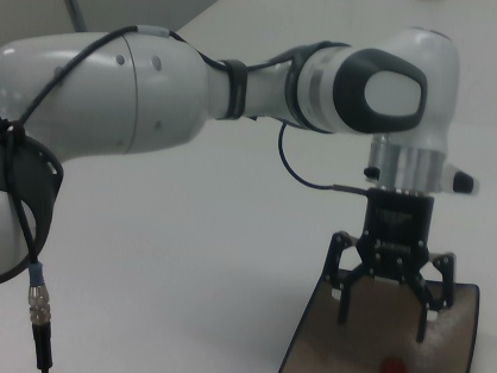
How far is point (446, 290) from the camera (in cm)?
79.2
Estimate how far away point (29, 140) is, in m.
0.55
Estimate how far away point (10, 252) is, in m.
0.53
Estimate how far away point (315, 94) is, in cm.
75.2
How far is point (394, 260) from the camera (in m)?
0.81
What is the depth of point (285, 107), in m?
0.82
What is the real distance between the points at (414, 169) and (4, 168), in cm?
42.7
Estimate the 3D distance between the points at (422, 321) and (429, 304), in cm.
2.1
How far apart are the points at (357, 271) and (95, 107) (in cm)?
37.4
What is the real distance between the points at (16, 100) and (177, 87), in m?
0.13
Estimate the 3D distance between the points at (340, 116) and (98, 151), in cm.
24.7
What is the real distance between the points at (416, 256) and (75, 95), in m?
0.42
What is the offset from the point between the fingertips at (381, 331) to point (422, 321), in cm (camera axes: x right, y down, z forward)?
4.3, -1.9, -2.7
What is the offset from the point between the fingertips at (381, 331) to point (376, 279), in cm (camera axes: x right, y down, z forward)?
-0.6, -6.1, -0.6
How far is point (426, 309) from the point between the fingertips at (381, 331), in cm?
6.3
